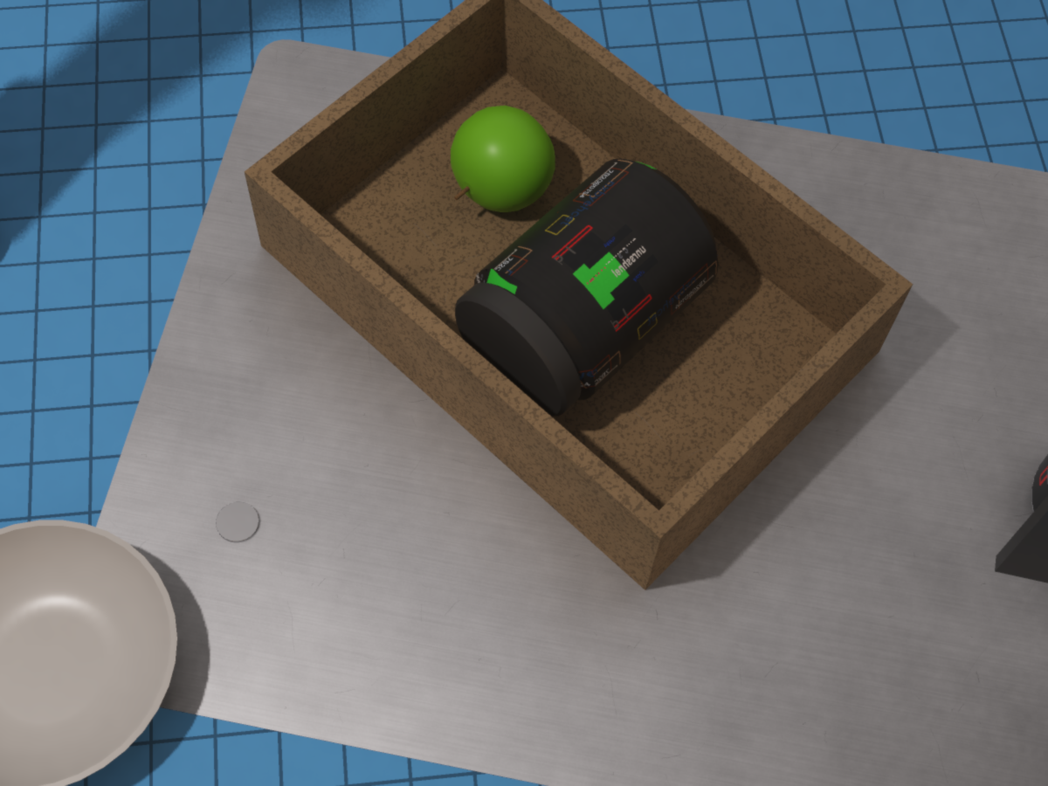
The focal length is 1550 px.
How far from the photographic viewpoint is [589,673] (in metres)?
0.790

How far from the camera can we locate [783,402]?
779mm

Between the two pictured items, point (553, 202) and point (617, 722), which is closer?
point (617, 722)

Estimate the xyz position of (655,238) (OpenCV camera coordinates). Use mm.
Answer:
(68, -80, 805)

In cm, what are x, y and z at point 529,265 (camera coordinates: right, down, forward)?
(0.3, -6.6, 79.4)

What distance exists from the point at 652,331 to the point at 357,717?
25.2 cm

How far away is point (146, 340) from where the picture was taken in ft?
2.852

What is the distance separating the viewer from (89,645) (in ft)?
2.574

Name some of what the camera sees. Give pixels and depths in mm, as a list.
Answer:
- coin [237, 521]: 819 mm

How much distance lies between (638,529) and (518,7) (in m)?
0.326

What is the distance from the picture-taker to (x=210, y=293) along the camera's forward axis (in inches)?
34.78

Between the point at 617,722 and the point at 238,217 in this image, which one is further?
the point at 238,217

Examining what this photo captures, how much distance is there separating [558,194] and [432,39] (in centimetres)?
11.7

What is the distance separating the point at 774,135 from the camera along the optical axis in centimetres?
94.5

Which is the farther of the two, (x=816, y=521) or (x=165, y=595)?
(x=816, y=521)

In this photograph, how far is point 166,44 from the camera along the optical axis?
0.963m

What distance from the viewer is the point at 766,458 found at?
0.827 m

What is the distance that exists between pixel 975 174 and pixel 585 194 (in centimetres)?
26.8
